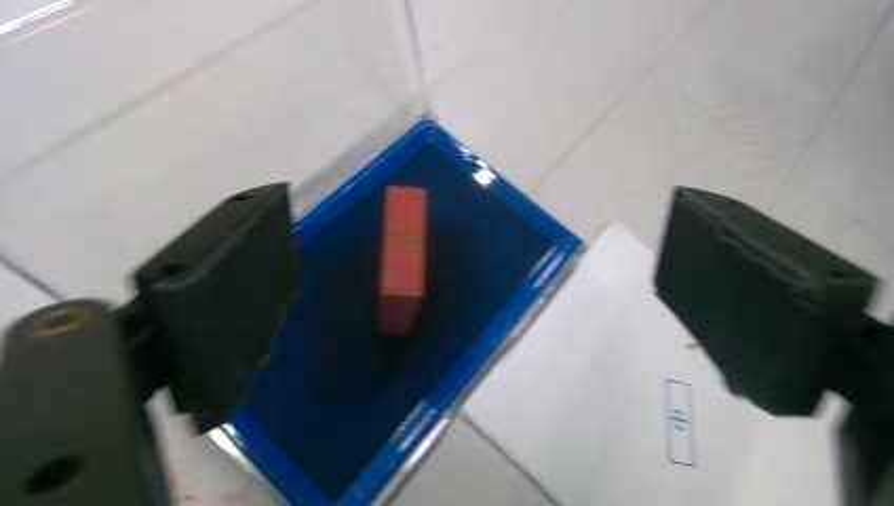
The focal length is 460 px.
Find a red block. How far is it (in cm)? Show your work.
Pixel: (403, 258)
Edge pixels: (380, 261), (426, 261)
Span in the image = 426 - 380 = 46 px
Actual span ≈ 1.2 cm
Depth = focal length × actual span / span in the image = 460 × 1.2 / 46 = 12.0 cm
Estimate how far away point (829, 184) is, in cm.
23.8
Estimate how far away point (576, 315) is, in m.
0.180
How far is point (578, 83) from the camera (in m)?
0.238
